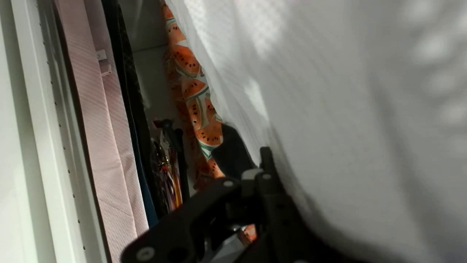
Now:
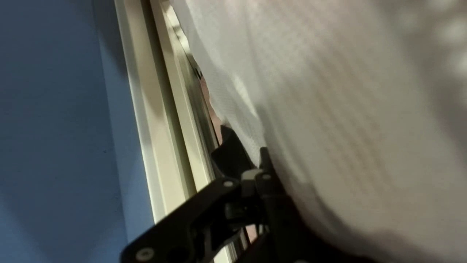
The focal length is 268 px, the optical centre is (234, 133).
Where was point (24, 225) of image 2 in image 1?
out of view
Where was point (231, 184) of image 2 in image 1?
on the gripper
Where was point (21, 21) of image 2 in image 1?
out of view
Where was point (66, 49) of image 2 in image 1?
out of view
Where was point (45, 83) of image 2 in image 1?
out of view
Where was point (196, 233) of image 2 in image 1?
on the gripper
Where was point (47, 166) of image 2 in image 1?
out of view
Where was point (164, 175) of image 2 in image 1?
out of view
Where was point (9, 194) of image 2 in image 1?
out of view
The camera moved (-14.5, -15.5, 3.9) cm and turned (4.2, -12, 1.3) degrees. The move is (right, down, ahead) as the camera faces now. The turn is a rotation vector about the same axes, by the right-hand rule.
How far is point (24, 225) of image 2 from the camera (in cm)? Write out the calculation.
Match in image 1: out of view, so can't triangulate
Depth ≈ 19.5 cm
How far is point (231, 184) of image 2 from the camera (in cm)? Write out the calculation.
Match in image 1: it moves with the camera, so can't triangulate
Depth ≈ 11.9 cm
